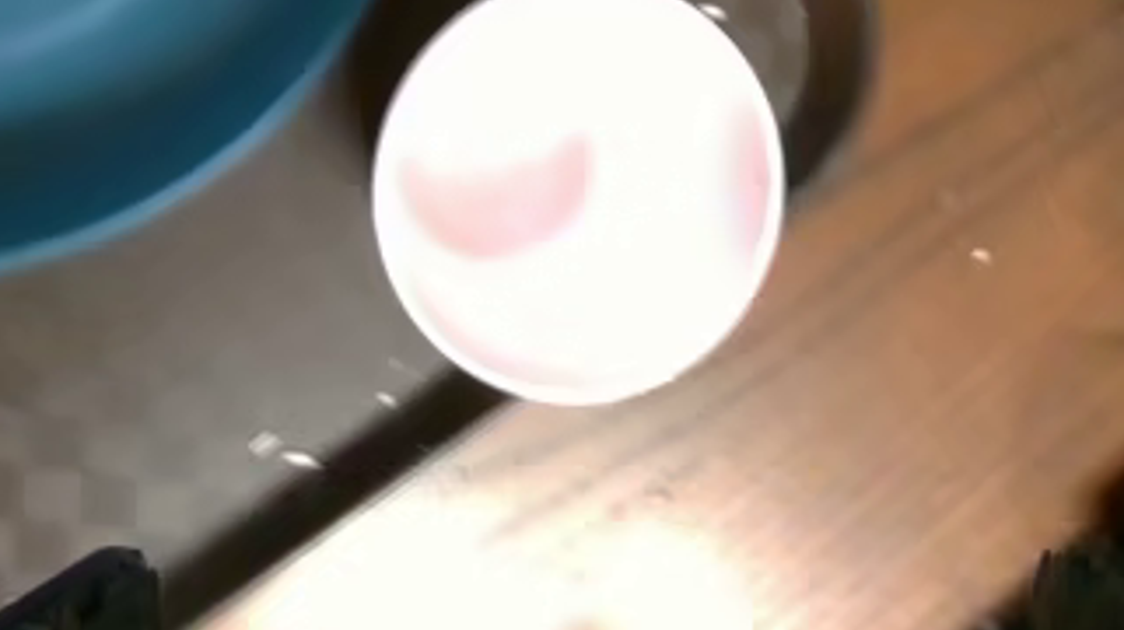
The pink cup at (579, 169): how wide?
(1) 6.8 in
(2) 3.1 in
2
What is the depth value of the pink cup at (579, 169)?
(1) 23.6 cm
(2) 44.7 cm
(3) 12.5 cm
1
